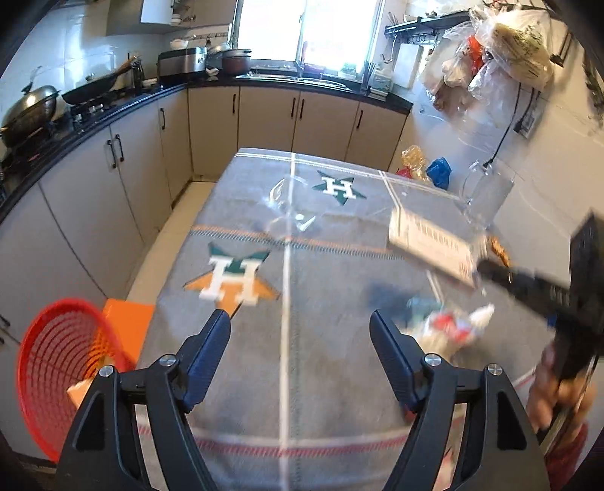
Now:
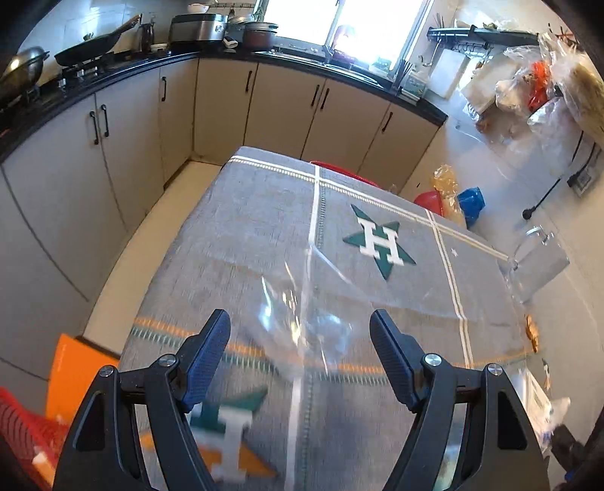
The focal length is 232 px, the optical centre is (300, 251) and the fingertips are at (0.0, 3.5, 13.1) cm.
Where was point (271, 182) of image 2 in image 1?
[263, 164]
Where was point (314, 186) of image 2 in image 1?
[291, 163]
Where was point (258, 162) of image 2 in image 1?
[254, 154]
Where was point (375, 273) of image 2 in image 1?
[334, 202]
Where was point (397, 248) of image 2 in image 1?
[351, 190]
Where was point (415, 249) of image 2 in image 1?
[366, 190]
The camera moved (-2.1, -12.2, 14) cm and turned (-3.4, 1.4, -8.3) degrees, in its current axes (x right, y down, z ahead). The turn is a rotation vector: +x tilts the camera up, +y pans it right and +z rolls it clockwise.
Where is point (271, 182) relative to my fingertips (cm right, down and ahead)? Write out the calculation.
Match in image 1: (263, 164)
Lens distortion: too large to triangulate
Estimated depth: about 28.5 cm
Right of the camera: about -3.7 cm
Down from the camera: about -8.7 cm
From the fingertips = (right, down, depth) - fingertips = (-3.7, -8.7, 28.5) - (0.0, 3.5, 13.1) = (-3.7, -12.2, 15.4) cm
Between the fingers? no
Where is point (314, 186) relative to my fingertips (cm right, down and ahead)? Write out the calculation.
Match in image 1: (291, 163)
Lens distortion: too large to triangulate
Estimated depth: about 30.7 cm
Right of the camera: about 1.9 cm
Down from the camera: about -8.8 cm
From the fingertips = (right, down, depth) - fingertips = (1.9, -8.8, 30.7) - (0.0, 3.5, 13.1) = (1.9, -12.3, 17.6) cm
Between the fingers? no
